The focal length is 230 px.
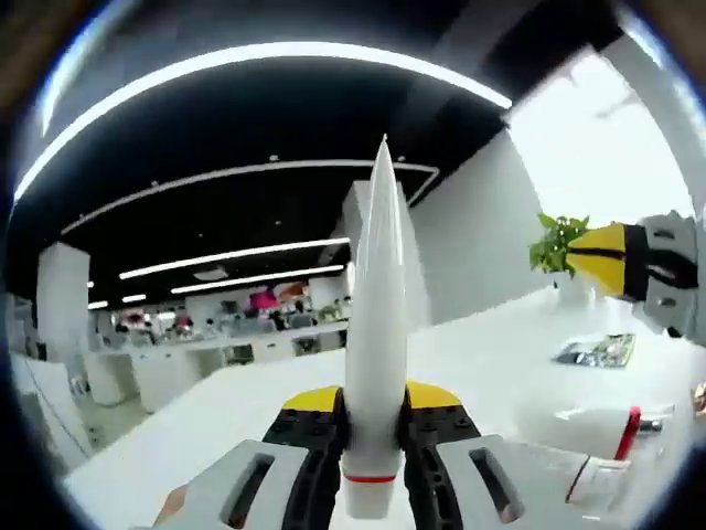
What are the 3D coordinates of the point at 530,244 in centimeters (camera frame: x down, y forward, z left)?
(-39.4, 214.3, -186.8)

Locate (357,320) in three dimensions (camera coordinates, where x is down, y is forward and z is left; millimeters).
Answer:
(15, 86, 2)

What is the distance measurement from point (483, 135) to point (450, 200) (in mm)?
1173

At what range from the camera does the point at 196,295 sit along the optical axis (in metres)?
4.592

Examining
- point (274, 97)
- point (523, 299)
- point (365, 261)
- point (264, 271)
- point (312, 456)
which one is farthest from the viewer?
point (264, 271)

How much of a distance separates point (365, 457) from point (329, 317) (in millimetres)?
4919

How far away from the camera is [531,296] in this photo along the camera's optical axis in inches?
48.04

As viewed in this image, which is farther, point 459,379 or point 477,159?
point 477,159

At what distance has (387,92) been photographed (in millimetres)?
1791

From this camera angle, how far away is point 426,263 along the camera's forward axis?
412.6 centimetres

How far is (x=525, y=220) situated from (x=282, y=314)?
415.7 cm

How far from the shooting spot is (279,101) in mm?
1671

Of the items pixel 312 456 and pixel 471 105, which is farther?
pixel 471 105

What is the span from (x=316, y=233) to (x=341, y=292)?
157.1cm

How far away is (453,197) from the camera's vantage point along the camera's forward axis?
3.182 metres

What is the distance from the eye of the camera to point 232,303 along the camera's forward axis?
15.781ft

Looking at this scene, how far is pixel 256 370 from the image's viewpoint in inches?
28.41

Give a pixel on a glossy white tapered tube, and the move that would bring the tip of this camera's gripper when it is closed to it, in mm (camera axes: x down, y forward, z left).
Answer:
(376, 320), offset (-35, -39, -7)
